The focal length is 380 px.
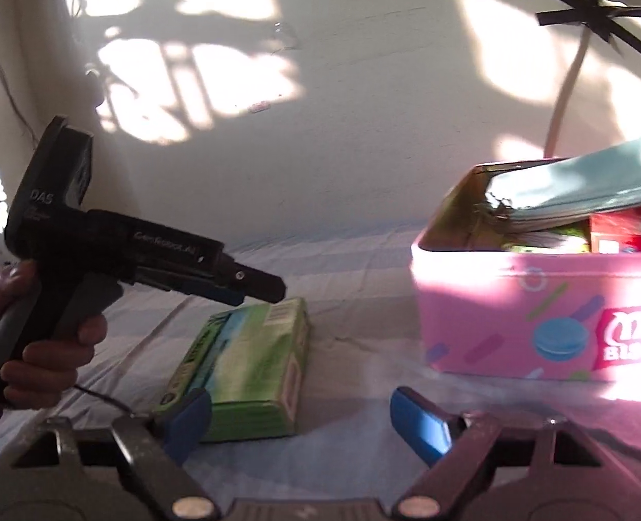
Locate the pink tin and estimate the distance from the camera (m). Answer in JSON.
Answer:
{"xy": [553, 322], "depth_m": 0.164}

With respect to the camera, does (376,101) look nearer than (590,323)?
No

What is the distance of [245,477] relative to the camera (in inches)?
6.63

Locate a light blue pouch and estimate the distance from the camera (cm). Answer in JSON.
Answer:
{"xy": [594, 184], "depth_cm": 27.9}

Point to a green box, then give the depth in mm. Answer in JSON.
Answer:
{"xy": [251, 368], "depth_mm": 214}

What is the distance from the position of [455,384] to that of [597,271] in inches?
3.86

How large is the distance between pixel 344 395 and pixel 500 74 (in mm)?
446

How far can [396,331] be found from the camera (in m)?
0.262

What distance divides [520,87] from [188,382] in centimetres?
50.1

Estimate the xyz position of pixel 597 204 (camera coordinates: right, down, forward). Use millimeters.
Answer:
(224, -53, 250)

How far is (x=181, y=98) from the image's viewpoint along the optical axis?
589mm

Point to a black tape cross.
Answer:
(604, 20)

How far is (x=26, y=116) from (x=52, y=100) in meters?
0.082

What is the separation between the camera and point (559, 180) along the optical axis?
0.315m

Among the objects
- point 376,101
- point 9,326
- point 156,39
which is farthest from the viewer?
point 156,39

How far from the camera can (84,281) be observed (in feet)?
0.676

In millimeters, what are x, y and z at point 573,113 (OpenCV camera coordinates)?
(333, -206, 401)

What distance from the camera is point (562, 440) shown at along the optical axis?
0.232ft

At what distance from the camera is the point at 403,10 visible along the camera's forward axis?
0.427 meters

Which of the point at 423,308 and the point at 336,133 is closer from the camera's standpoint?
the point at 423,308

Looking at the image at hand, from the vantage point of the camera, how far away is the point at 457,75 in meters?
0.443
